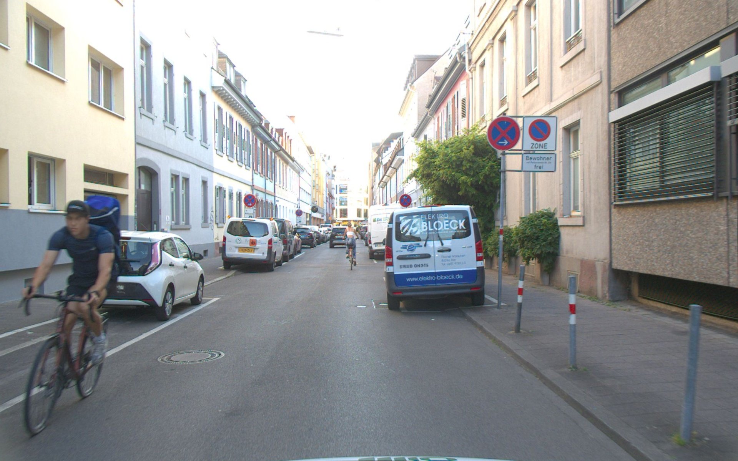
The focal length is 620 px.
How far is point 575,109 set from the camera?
13243 millimetres

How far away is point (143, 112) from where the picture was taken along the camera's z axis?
1996cm

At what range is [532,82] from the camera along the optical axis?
16489 mm

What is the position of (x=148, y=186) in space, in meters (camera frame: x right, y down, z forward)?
(-7.83, -1.35, 21.46)

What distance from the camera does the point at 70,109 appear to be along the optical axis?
14499 millimetres

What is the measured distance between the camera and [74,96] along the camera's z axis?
14.7m

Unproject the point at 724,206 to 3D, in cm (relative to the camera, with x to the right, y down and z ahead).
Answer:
(445, -25, 789)

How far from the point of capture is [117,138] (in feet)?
57.1

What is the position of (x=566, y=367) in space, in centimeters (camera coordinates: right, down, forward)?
(206, 144, 668)

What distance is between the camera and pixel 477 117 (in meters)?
24.1

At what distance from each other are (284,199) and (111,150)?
4263cm

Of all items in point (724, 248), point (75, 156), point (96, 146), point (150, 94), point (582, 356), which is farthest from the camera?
point (150, 94)

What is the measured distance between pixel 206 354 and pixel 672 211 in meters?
6.87

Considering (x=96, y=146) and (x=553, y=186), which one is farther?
(x=96, y=146)

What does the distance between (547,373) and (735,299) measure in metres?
3.55

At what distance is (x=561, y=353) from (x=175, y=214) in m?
19.6

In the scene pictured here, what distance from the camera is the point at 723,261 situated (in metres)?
7.98

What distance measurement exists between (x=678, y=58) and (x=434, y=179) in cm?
1218

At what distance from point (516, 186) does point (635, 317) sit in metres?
9.11

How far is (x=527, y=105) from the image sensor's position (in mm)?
17128

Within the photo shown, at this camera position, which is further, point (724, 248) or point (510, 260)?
point (510, 260)

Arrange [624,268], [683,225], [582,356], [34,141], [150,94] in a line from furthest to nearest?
1. [150,94]
2. [34,141]
3. [624,268]
4. [683,225]
5. [582,356]
